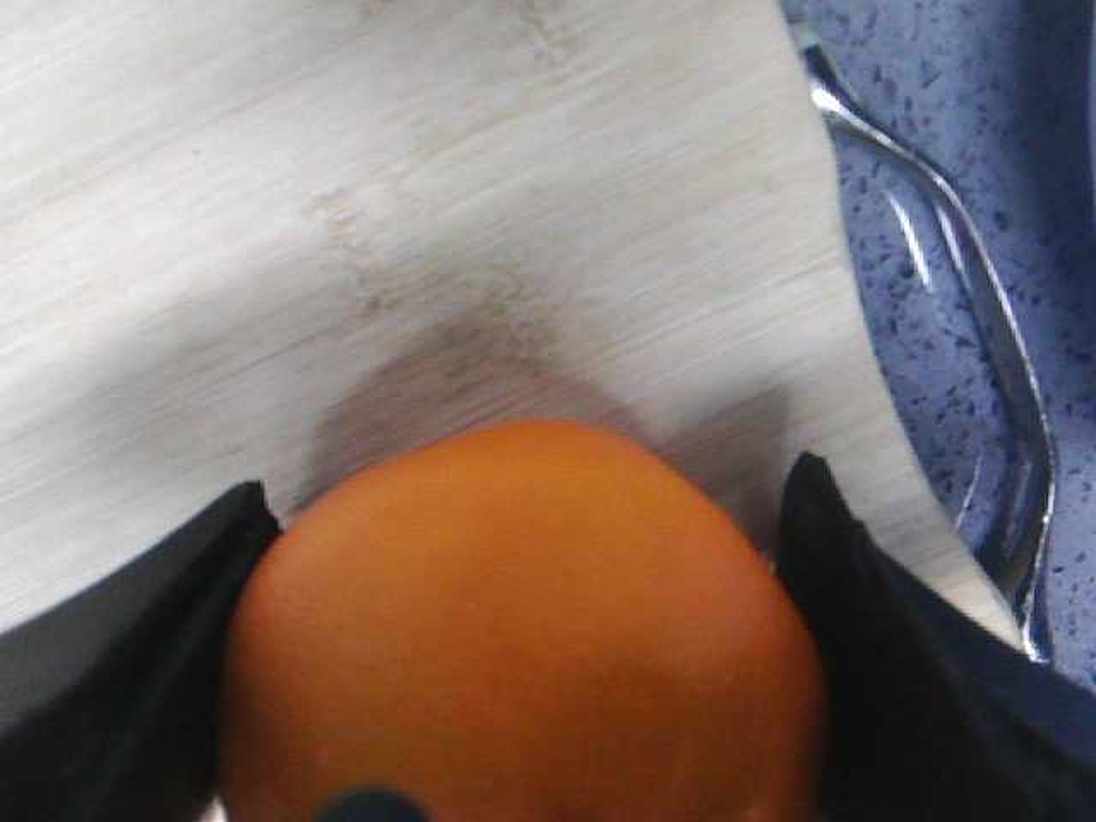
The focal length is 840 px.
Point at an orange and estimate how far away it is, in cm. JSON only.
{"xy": [516, 625], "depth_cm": 8.2}
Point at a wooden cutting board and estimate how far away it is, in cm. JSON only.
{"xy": [317, 238], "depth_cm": 12.2}
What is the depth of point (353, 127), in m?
0.12
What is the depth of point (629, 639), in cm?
8.2
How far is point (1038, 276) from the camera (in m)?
0.14
